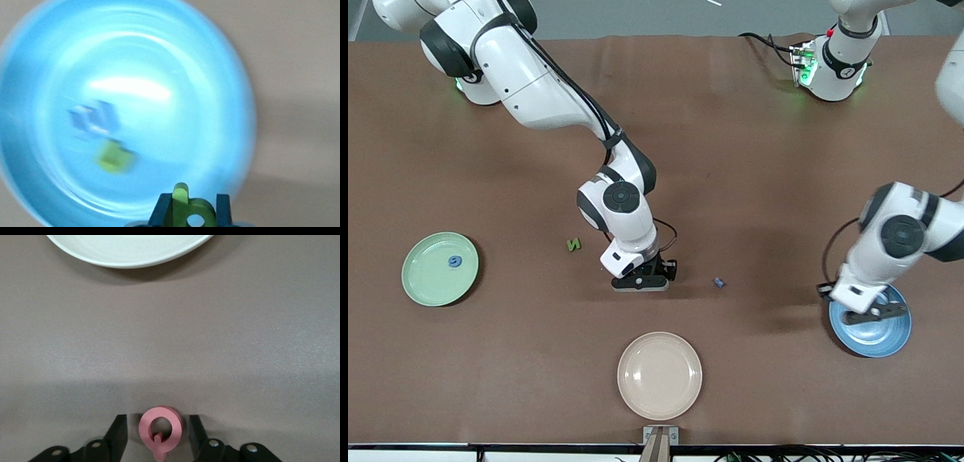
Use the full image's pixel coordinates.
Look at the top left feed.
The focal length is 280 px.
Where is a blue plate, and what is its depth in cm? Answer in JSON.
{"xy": [209, 68], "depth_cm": 20.5}
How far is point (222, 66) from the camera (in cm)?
20.0
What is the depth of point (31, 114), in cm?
22.5
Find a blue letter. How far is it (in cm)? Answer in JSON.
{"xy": [90, 118], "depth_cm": 22.5}
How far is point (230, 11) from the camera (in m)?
0.215
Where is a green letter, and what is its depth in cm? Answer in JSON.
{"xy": [115, 157], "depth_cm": 22.3}
